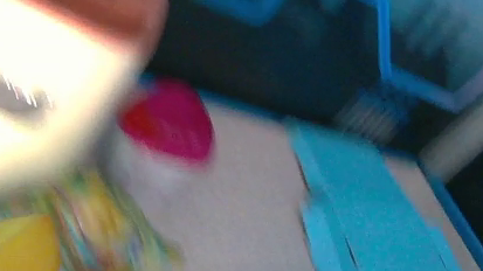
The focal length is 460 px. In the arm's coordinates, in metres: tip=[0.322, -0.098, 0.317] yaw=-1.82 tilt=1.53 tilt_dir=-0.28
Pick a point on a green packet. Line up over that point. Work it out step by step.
Green packet: at (114, 249)
Going straight down, the gripper lands: below the picture
Gap right in the picture ≈ 0.018 m
Gap up in the picture ≈ 0.183 m
Picture right, in the arm's axes = (cos(yaw), sin(yaw)) = (cos(-1.82), sin(-1.82)) = (-0.247, -0.969)
Picture up, in the arm's axes = (-sin(yaw), cos(yaw)) = (0.969, -0.247)
Move = gap right × picture right + gap up × picture up = 0.018 × (-0.247, -0.969) + 0.183 × (0.969, -0.247) = (0.173, -0.063) m
New position = tip + move = (0.322, -0.098) + (0.173, -0.063) = (0.495, -0.161) m
Length of the move = √(0.173² + (-0.063)²) = 0.184 m
Lined up already (within 0.02 m)? 0.184 ≥ 0.02, so no
